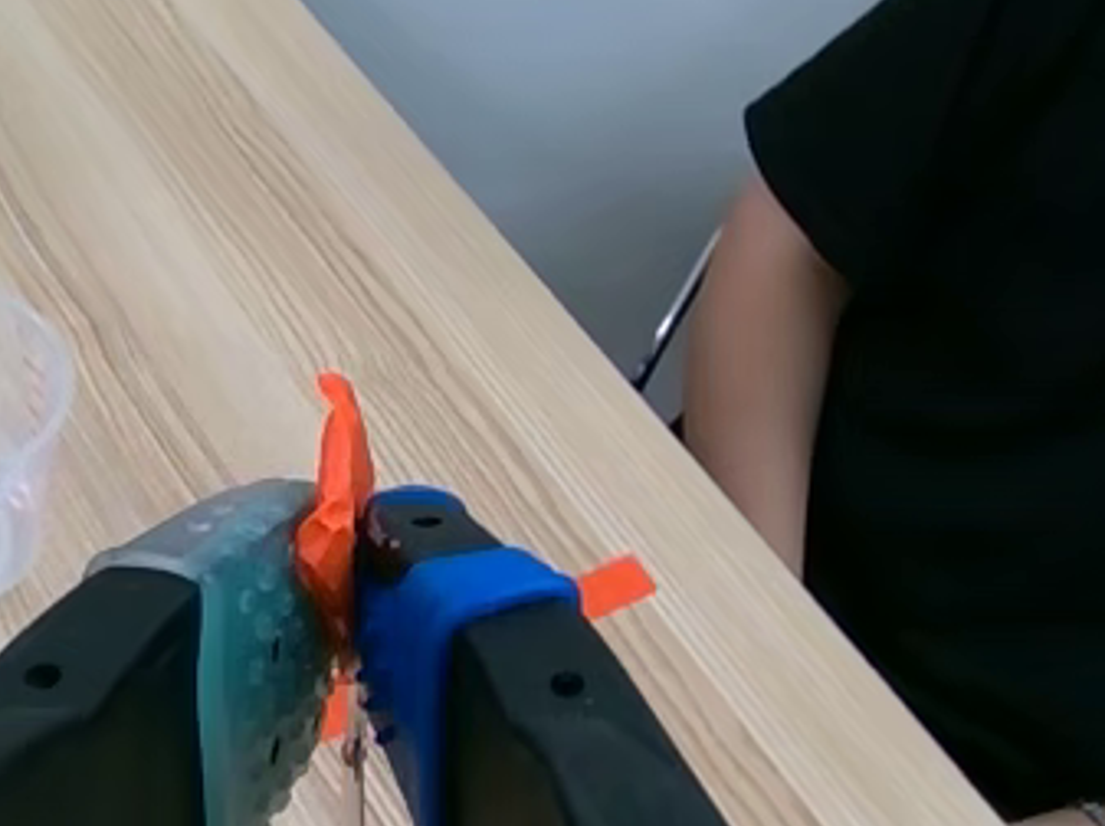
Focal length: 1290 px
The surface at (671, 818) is 13.6 inches above the tabletop.
